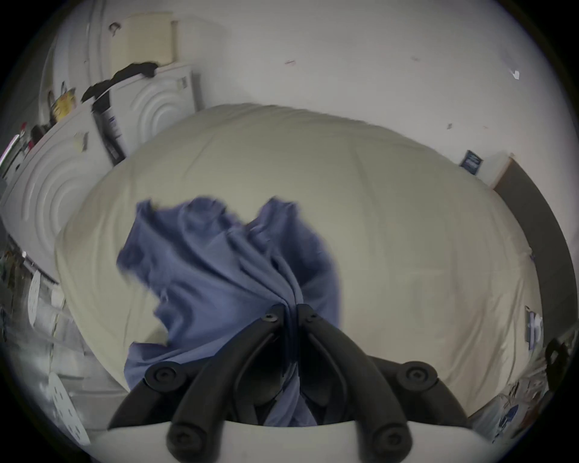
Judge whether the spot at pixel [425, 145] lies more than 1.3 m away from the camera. Nope.
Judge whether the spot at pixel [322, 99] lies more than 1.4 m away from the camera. Nope.
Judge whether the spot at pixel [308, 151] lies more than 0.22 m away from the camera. Yep.
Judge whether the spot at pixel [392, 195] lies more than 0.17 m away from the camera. Yep.
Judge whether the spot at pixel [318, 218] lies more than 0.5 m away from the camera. Nope.
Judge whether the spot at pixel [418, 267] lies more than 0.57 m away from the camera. Nope.
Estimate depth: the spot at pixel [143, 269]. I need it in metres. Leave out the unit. 0.205
